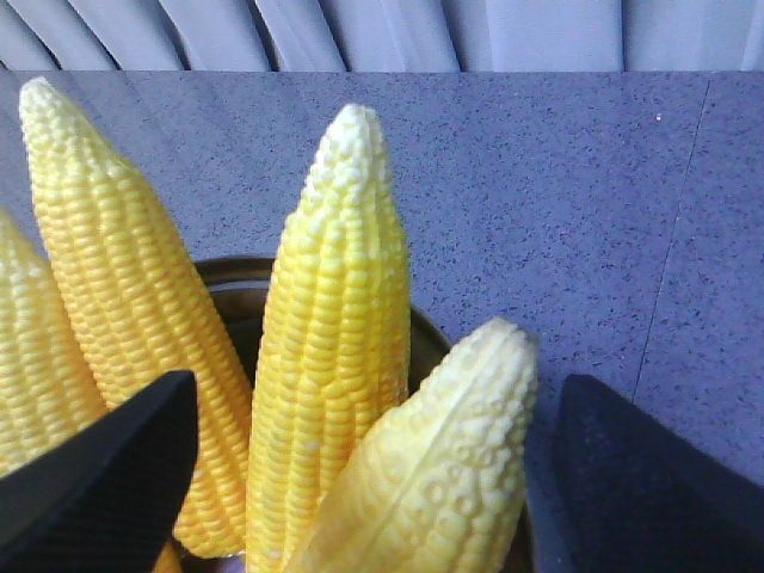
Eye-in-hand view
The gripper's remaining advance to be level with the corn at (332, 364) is 0.036 m.
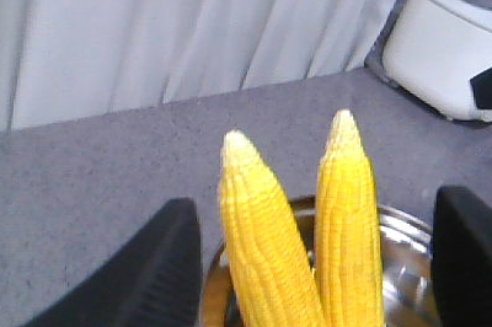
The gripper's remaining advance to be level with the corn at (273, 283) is 0.188 m.
